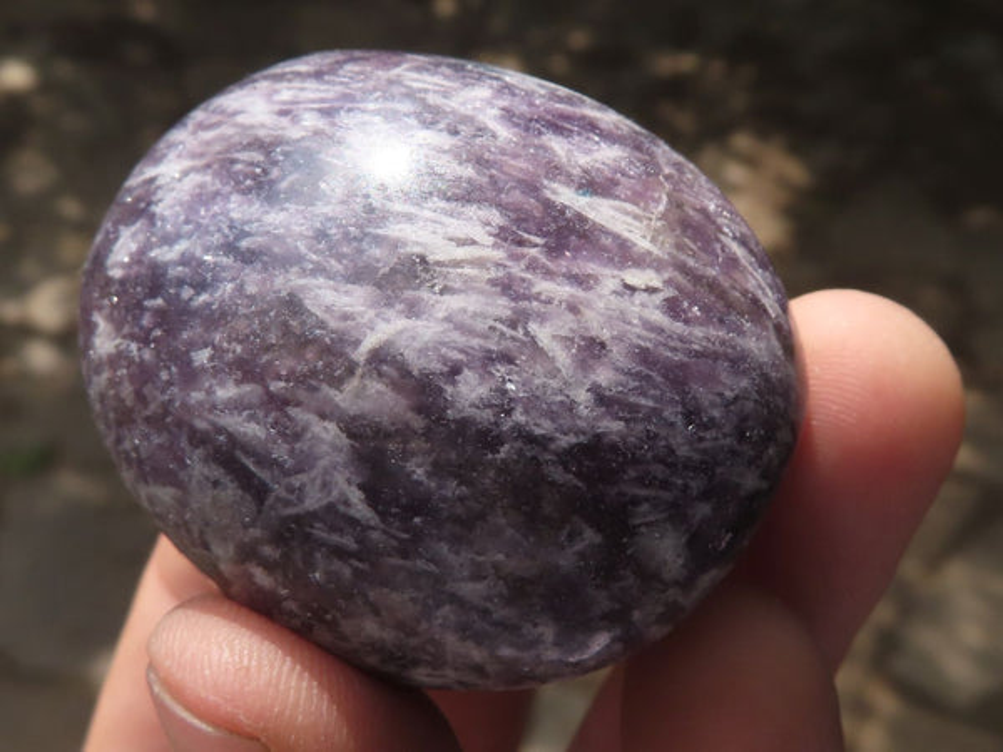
What's the minimum gripper opening that fits around the polished lepidolite palm stone located at 437,363? I need it in cm.
=> I'd say 4.4 centimeters.
Depth reading at the polished lepidolite palm stone located at 437,363? I need it in cm.
=> 12.3 centimeters, roughly.
